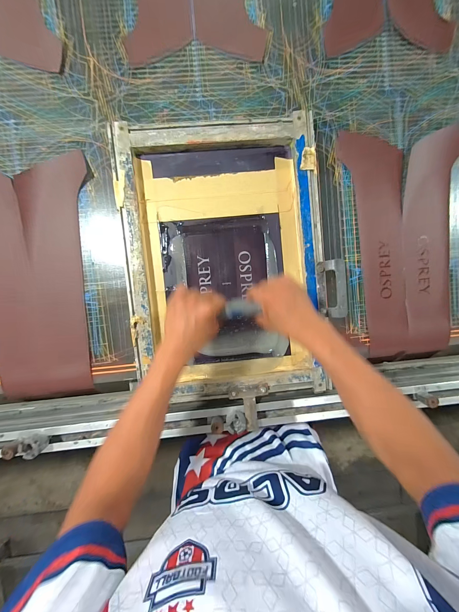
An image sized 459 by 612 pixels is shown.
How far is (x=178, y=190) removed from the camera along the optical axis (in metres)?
0.494

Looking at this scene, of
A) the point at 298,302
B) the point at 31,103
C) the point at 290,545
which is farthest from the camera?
the point at 31,103

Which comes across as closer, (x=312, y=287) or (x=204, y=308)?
(x=204, y=308)

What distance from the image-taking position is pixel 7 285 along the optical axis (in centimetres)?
47.8

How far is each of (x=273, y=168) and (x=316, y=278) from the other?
24.5cm

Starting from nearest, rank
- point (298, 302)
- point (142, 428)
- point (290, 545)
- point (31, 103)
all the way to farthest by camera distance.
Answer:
point (290, 545) < point (142, 428) < point (298, 302) < point (31, 103)

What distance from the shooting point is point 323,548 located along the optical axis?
0.744ft

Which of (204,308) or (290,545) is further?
(204,308)

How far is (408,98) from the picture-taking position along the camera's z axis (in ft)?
1.654

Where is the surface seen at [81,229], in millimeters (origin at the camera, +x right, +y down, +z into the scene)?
(-302, -157, 492)

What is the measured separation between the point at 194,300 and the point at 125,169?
311 millimetres

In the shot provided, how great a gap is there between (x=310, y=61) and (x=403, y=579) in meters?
0.778

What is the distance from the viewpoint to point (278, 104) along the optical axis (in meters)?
0.497

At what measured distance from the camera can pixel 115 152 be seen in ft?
1.528

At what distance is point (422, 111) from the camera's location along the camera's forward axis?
50.6cm

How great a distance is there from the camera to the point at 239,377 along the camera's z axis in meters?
0.494

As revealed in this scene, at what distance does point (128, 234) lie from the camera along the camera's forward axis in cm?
47.1

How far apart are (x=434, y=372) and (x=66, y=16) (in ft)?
3.521

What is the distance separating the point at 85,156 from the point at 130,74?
189 mm

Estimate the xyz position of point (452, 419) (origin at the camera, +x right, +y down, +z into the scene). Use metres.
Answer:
(1.244, 0.633, 1.344)

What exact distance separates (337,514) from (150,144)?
2.068ft

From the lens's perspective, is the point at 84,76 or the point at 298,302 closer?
the point at 298,302

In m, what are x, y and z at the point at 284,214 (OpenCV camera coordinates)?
(0.115, -0.191, 0.504)
